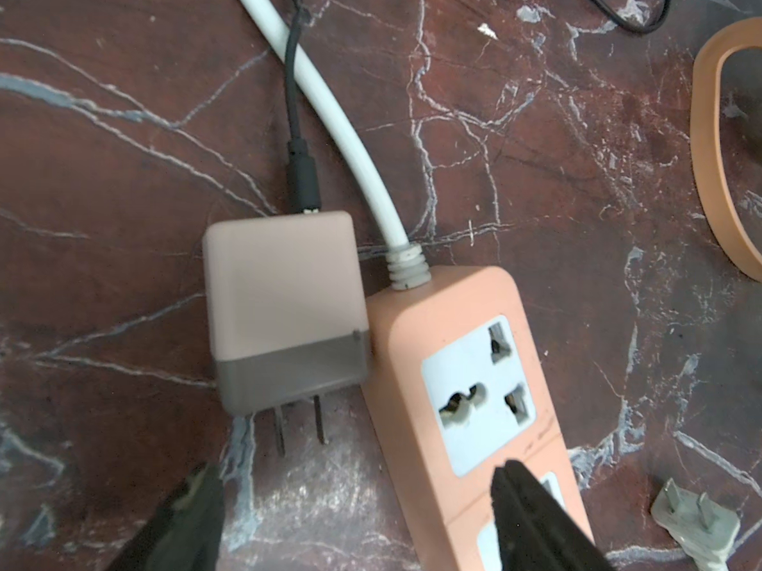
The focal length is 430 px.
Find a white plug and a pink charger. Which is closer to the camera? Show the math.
White plug: at (695, 524), depth ~ 18.2 cm
Pink charger: at (285, 312), depth ~ 11.2 cm
Depths: 11.2 < 18.2
Answer: pink charger
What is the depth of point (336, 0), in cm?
15.1
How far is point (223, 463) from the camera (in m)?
0.127
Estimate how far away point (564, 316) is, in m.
0.184
